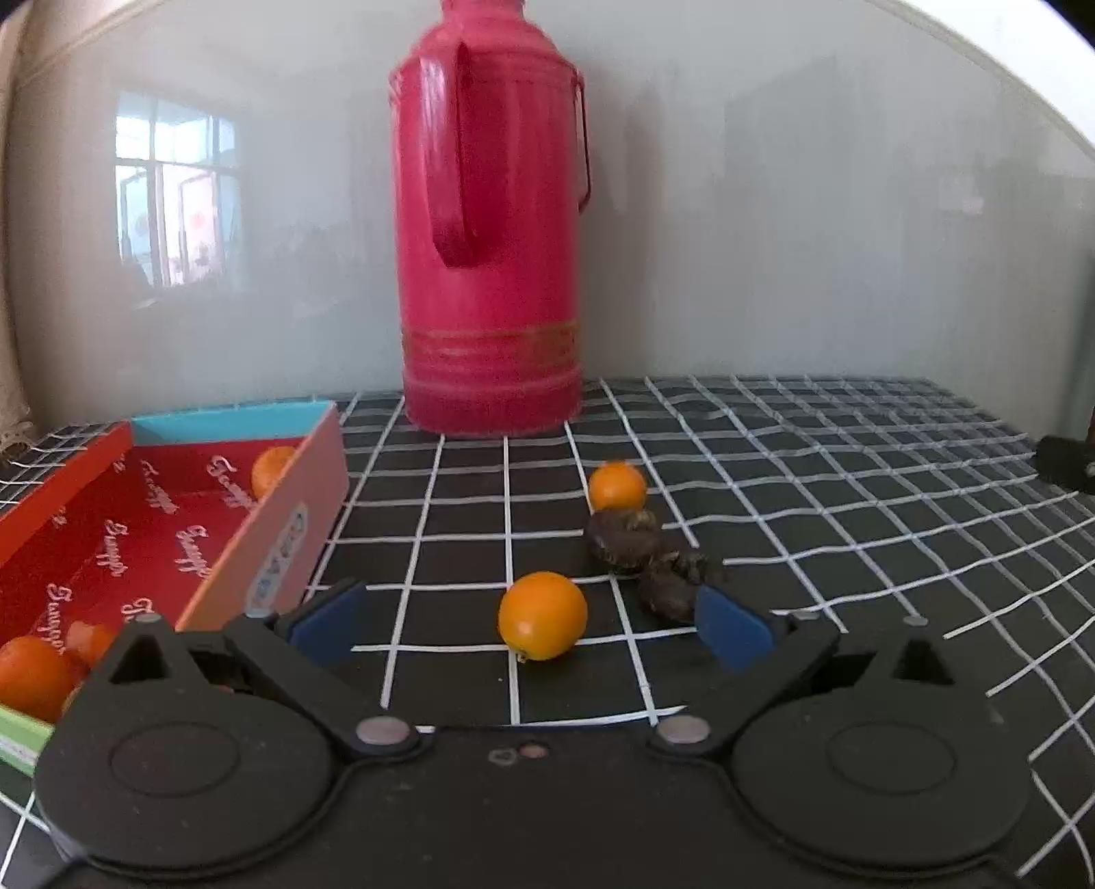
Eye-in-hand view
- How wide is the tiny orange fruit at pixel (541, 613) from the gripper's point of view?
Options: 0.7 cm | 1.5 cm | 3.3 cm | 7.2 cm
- 3.3 cm
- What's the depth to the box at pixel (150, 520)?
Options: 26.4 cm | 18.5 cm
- 26.4 cm
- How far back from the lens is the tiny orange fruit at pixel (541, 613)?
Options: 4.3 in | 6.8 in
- 6.8 in
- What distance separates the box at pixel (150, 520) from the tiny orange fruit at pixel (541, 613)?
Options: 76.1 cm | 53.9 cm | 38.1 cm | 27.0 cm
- 27.0 cm
